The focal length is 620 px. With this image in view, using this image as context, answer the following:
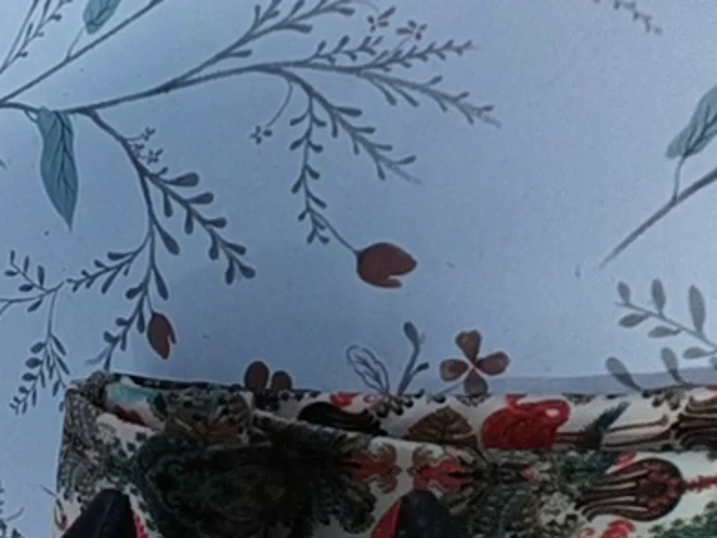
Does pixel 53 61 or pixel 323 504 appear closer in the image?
pixel 323 504

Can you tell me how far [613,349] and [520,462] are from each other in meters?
0.026

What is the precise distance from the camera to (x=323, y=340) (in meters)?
0.127

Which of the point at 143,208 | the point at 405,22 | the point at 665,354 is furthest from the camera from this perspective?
the point at 143,208

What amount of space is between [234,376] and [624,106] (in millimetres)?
98

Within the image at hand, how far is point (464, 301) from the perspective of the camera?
118mm

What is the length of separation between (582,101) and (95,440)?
0.111 metres

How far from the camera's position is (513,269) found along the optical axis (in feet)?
0.377

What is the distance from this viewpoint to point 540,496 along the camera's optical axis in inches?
3.96

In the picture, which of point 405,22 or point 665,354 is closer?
point 665,354

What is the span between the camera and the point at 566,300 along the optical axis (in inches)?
4.37

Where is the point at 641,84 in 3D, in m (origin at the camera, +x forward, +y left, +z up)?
(0.108, -0.055, 0.033)

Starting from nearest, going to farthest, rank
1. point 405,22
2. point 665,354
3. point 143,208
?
point 665,354
point 405,22
point 143,208

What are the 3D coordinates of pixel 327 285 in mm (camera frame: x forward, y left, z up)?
(128, 6, -3)

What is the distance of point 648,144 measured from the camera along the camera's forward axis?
0.107 meters

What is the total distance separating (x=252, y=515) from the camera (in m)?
0.104

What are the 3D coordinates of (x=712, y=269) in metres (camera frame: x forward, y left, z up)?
(0.102, -0.065, -0.001)

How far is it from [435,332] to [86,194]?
0.324 ft

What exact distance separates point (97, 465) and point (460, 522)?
0.219 feet

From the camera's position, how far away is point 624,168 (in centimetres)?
10.8

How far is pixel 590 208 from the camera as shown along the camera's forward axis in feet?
0.362

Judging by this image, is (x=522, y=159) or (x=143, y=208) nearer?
(x=522, y=159)

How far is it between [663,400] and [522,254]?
0.123 ft
